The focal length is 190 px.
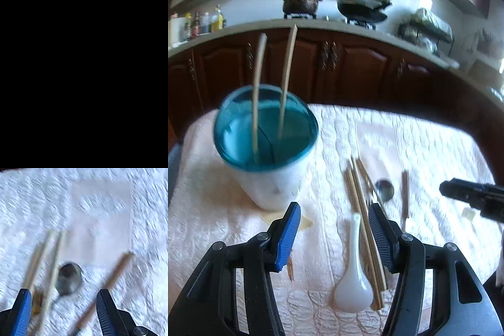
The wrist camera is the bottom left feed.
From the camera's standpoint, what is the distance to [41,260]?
27.0 cm

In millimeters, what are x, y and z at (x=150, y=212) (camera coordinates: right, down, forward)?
(95, -54, 260)

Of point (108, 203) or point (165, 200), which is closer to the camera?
point (165, 200)

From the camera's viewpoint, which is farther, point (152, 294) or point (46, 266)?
point (46, 266)

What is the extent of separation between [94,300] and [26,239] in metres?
0.15

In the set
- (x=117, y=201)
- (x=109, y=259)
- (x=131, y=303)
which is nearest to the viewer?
(x=131, y=303)

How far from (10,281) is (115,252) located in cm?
15.2

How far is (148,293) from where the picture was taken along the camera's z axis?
21.4 centimetres

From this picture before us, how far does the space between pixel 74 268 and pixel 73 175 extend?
155 mm

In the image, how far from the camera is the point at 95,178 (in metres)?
0.28

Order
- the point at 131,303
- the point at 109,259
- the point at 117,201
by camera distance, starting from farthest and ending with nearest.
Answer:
the point at 117,201 > the point at 109,259 > the point at 131,303

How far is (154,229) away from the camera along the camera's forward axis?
253 mm

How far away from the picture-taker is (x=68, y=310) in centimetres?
22.5

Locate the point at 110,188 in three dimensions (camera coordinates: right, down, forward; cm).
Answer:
(4.1, -9.5, 27.9)

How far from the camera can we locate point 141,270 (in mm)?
233

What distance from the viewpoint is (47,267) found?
10.35 inches

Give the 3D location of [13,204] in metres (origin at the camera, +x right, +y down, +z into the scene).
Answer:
(-0.128, -0.087, 0.331)

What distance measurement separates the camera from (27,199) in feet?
1.06

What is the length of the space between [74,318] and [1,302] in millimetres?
107

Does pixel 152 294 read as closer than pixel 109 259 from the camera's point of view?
Yes

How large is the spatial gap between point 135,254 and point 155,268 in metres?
0.03

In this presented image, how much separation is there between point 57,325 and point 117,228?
151 mm

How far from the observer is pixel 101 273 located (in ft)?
0.80
